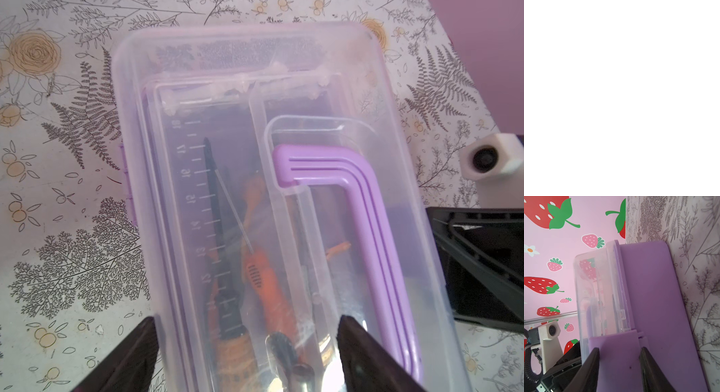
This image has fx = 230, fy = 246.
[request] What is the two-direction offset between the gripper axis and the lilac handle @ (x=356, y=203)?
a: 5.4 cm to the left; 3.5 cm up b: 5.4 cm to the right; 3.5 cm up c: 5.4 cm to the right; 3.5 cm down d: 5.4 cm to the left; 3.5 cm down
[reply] b
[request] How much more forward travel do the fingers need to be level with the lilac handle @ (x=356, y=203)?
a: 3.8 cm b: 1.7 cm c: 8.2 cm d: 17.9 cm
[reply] a
